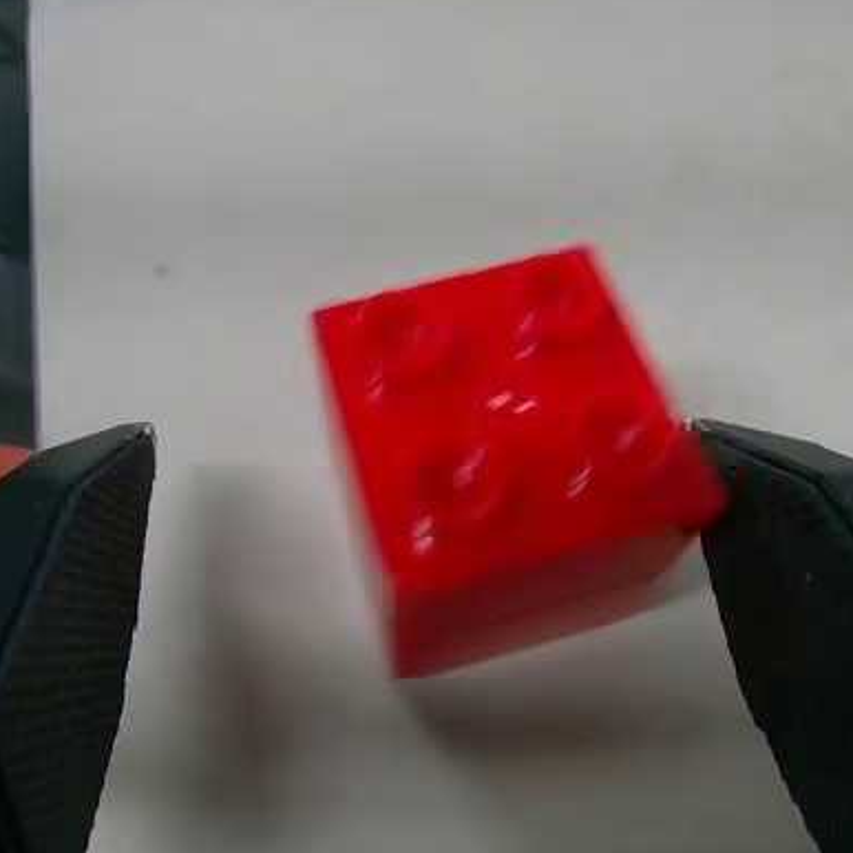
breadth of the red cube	0.030 m
